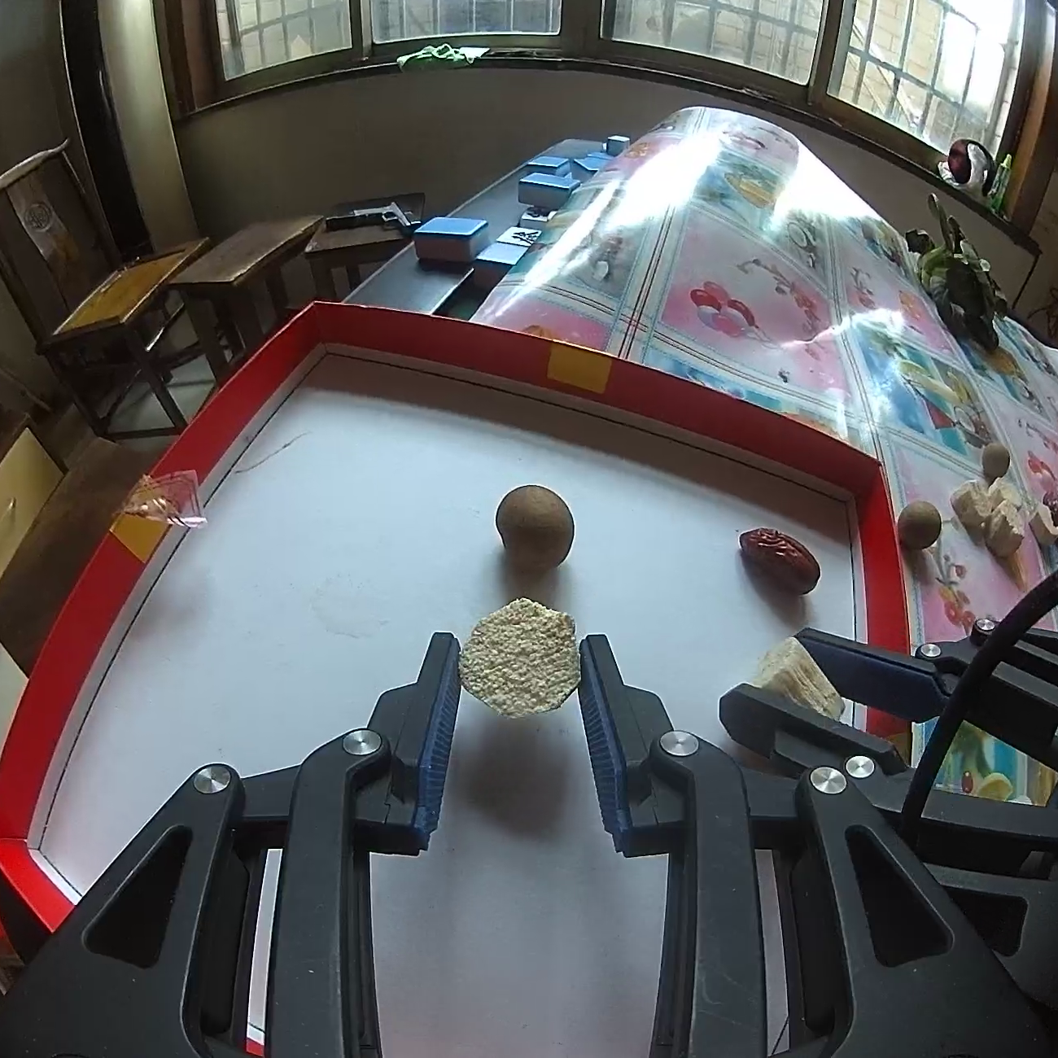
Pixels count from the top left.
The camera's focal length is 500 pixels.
From the viewpoint of someone looking back toward the camera, is the dark red date right of the brown round fruit at pixel <534, 526>?
No.

For a viewer looking at a mirror reflection of this photo, which item sits on the right-hand side, the dark red date or the brown round fruit at pixel <534, 526>?
The brown round fruit.

